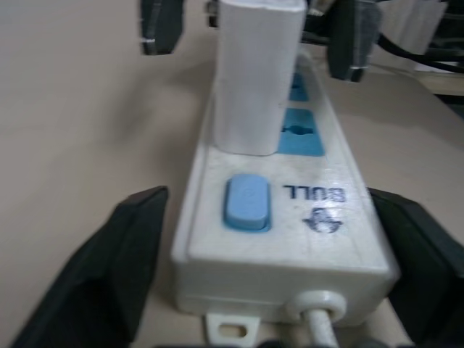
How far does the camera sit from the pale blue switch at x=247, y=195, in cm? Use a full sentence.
The estimated depth of the pale blue switch at x=247, y=195 from the camera is 8.5 centimeters.
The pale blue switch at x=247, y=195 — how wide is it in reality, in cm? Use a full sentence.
From the image, the width of the pale blue switch at x=247, y=195 is estimated at 1.3 centimeters.
